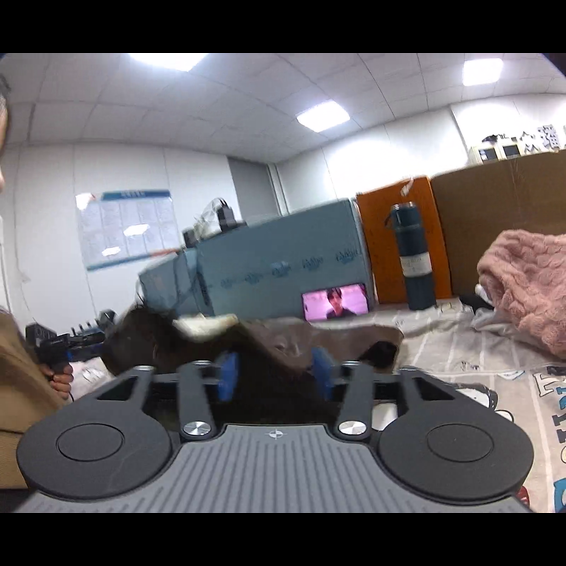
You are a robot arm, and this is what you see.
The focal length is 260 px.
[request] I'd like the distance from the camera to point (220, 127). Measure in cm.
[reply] 276.1
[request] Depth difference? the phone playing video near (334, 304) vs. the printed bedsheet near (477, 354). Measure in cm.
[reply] 36.4
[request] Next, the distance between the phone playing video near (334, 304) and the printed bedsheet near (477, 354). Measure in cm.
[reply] 38.8
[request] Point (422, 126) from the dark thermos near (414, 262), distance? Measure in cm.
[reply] 370.1
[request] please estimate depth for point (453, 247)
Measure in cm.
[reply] 48.2
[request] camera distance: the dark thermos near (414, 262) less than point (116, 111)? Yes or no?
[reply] Yes.
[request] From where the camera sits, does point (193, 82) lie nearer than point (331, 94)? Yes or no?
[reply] Yes.
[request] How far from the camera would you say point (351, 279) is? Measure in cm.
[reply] 61.5
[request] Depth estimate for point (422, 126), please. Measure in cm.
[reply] 279.1
